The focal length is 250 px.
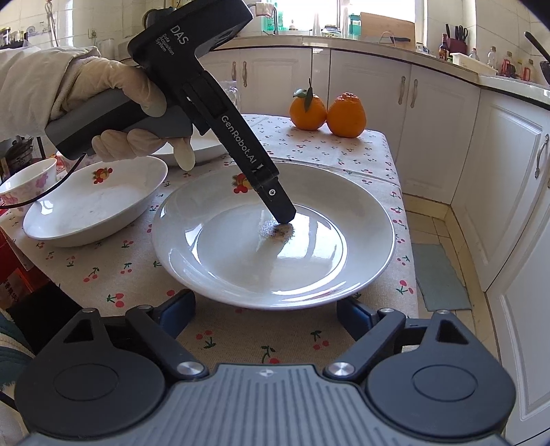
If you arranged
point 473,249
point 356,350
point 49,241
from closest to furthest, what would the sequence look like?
point 356,350
point 49,241
point 473,249

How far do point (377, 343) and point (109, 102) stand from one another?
208 mm

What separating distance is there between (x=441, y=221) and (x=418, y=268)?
18.93 inches

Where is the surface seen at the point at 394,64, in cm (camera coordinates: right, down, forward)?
(57.7, -77.2, 85.7)

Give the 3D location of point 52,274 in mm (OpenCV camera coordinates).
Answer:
(-191, 35, 167)

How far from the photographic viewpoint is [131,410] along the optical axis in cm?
3.8

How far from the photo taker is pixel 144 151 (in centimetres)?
17.3

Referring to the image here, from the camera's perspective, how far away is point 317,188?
243 millimetres

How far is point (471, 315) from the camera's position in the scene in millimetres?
710

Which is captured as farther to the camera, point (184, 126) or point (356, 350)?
point (184, 126)

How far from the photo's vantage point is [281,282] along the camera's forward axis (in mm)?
170

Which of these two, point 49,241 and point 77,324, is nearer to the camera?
point 77,324

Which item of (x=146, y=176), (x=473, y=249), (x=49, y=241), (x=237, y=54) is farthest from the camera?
(x=237, y=54)

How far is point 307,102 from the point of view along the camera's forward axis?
0.45m

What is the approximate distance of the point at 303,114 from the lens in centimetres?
46.8

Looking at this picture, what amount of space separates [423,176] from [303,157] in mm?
1084

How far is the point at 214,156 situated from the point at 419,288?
89.0cm

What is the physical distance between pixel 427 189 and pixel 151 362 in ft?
4.72

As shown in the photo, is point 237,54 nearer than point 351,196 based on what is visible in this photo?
No

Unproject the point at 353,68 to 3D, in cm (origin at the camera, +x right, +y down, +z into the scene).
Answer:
(40.1, -76.8, 94.5)

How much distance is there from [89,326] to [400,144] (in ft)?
4.36

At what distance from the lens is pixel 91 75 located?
0.13 metres

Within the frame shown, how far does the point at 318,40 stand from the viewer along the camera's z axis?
88.8 centimetres
